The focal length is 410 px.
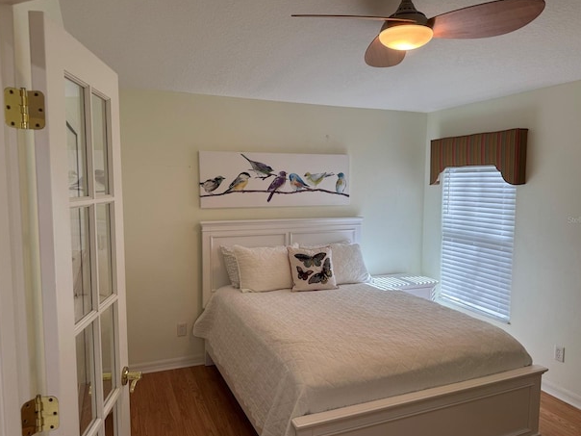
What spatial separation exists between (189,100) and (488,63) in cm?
225

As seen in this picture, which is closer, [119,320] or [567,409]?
[119,320]

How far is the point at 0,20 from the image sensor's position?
2.95 feet

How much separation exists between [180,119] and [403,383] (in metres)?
2.60

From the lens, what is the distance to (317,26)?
6.46ft

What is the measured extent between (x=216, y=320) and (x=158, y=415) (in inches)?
29.4

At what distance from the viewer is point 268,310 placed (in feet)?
8.89

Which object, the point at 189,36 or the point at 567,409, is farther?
the point at 567,409

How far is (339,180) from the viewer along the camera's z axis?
3.95m

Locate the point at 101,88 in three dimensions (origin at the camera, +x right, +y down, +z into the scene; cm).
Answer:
(-59, -41, 131)

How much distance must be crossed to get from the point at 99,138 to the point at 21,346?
26.2 inches

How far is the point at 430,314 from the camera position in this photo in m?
2.63

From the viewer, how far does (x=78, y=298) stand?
3.94 ft

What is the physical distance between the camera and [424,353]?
2.08 meters

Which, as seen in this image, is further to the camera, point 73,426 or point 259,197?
point 259,197

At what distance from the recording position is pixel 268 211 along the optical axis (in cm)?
373

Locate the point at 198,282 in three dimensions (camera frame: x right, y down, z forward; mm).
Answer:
(-787, 553, 3535)

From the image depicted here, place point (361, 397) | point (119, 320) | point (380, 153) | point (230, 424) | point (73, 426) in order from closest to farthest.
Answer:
1. point (73, 426)
2. point (119, 320)
3. point (361, 397)
4. point (230, 424)
5. point (380, 153)

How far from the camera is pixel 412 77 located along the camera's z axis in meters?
2.89

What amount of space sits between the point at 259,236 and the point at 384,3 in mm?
2271

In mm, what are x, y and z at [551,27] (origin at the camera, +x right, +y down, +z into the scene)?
(1258, -917, 1965)

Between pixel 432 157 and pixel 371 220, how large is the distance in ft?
2.87

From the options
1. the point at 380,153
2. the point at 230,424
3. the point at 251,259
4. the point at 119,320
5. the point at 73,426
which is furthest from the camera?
the point at 380,153
